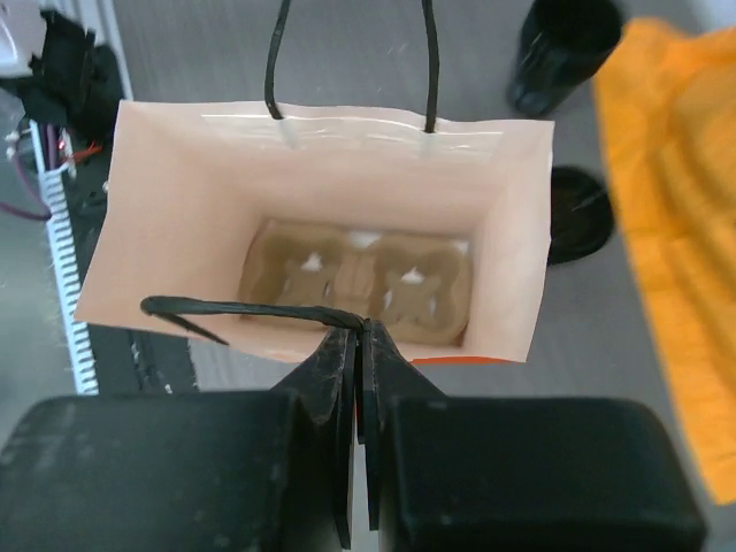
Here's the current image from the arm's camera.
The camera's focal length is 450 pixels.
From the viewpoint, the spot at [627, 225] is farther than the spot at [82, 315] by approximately 295mm.
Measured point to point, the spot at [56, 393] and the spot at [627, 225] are 659mm apart.
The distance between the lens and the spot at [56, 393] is 485mm.
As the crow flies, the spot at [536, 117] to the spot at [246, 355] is 433mm.
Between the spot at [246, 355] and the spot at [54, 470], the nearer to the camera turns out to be the spot at [54, 470].
